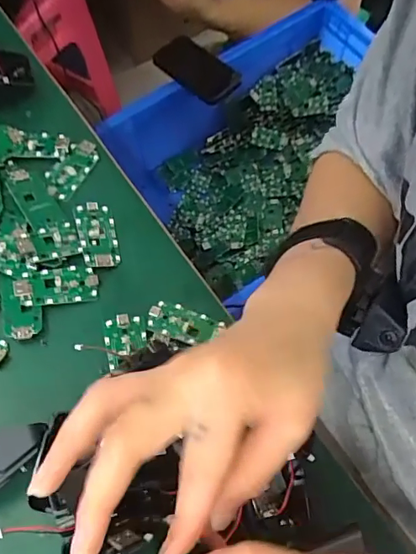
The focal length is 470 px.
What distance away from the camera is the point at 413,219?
0.977ft

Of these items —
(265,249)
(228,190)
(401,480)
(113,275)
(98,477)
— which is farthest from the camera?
(228,190)

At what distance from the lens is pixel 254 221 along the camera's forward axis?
858 millimetres

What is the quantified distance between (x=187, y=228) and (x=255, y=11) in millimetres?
467

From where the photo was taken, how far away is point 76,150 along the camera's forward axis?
0.463m

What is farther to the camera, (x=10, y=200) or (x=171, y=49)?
(x=171, y=49)

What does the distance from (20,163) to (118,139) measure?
46.4 cm

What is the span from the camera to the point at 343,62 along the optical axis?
3.258 feet

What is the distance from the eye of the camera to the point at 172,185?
945 mm

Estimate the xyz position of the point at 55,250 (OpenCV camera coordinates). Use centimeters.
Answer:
(-12.5, -1.7, 39.4)

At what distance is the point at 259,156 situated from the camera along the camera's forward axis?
95.2 centimetres

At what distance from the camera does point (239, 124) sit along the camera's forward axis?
98.6 centimetres

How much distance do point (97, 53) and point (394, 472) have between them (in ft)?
3.882

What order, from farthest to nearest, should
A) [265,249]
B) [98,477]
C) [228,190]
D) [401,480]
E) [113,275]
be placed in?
[228,190]
[265,249]
[113,275]
[401,480]
[98,477]

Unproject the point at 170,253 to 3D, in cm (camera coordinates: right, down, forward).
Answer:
(-3.4, -1.5, 41.3)

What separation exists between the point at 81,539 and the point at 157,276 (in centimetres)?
24.9

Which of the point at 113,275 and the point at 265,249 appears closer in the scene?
the point at 113,275

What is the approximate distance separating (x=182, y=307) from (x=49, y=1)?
856mm

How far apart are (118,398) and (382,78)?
0.812 ft

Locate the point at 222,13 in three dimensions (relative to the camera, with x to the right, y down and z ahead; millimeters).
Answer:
(19, -475, 1054)

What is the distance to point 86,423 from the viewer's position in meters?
0.197

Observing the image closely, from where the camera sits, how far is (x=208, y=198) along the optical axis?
3.058ft

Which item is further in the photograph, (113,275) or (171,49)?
(171,49)
